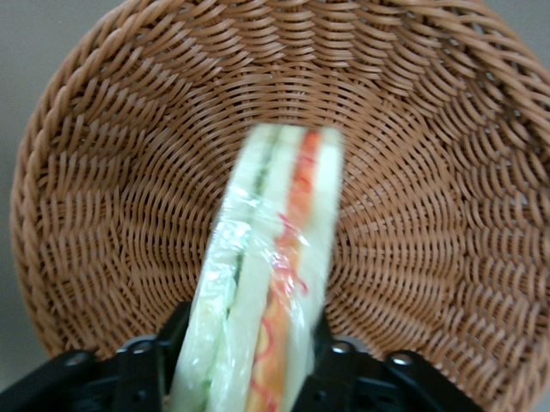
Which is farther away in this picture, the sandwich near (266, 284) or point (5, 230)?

Point (5, 230)

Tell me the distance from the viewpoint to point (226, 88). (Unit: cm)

19.1 cm

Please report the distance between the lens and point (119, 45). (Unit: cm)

15.5 cm

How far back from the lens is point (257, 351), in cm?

12.5 cm

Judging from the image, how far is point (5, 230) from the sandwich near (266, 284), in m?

0.203 m

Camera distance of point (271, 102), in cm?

19.2 cm

